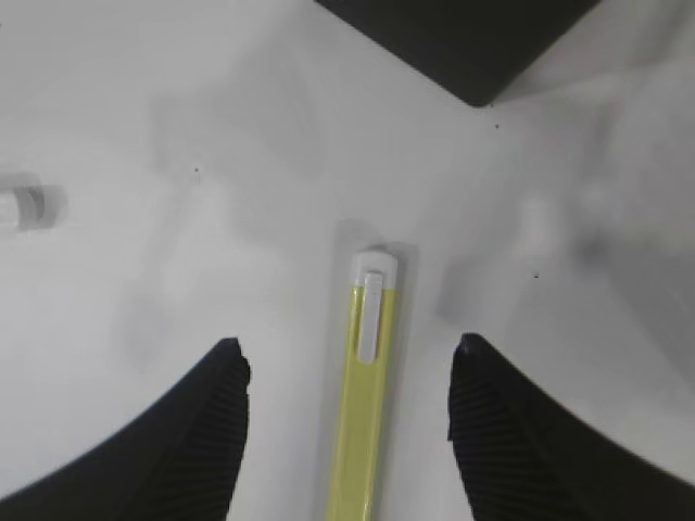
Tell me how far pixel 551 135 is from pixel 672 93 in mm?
42

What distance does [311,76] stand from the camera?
186mm

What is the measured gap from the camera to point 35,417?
0.198m

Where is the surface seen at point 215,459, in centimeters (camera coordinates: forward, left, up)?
(9.4, 2.4, -3.8)

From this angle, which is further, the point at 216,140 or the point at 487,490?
the point at 216,140

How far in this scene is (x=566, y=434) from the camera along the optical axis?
7.9cm

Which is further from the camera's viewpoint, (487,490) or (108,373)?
(108,373)

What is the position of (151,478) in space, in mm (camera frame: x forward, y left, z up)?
(67, 25, -30)

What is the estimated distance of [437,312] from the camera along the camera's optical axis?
18.7 cm

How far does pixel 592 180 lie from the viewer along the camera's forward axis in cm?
18.3

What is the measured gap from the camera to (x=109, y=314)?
19.4 centimetres

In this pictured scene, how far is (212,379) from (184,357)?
0.107 metres

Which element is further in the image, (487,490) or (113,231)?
(113,231)

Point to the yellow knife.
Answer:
(364,433)

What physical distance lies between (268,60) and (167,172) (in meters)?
0.053

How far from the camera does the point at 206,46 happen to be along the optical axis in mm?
187

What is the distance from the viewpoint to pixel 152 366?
19.4 cm
